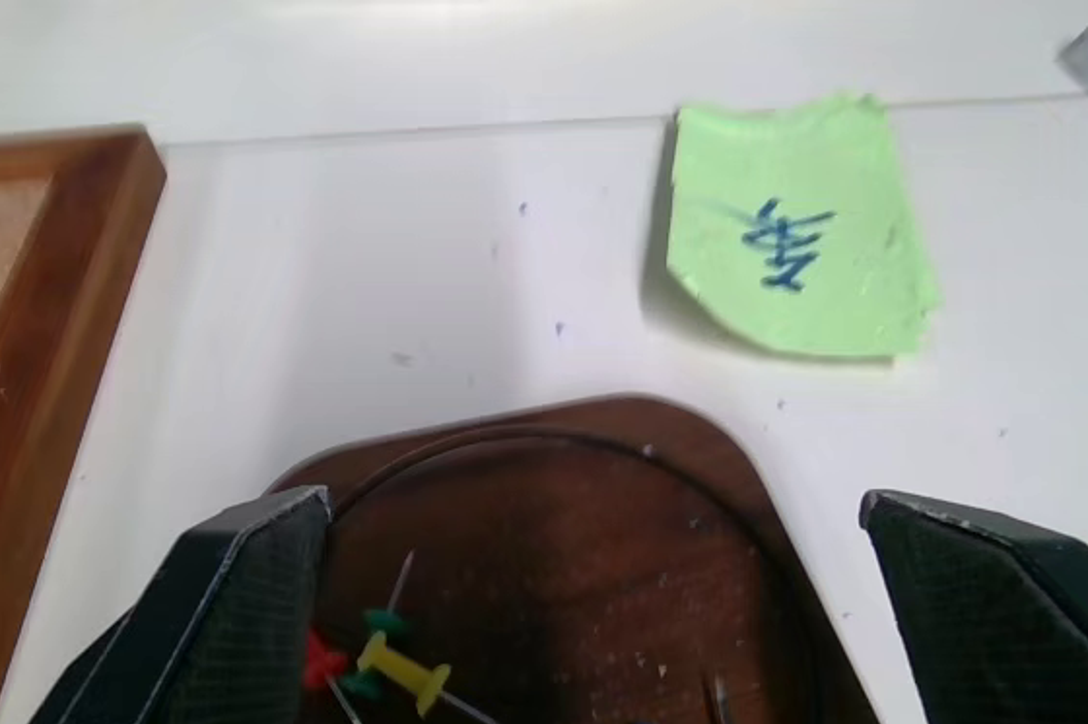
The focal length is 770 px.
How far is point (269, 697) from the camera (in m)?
0.077
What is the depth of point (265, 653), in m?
0.077
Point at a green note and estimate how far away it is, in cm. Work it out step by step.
Location: (797, 247)
Edges: (671, 227), (916, 227)
Size in pixels = 916 - 671 = 245 px
True size ≈ 7.1 cm
Distance from the camera = focal length * true size / size in pixels = 770 * 7.1 / 245 = 22.3 cm
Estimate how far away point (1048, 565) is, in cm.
7.0
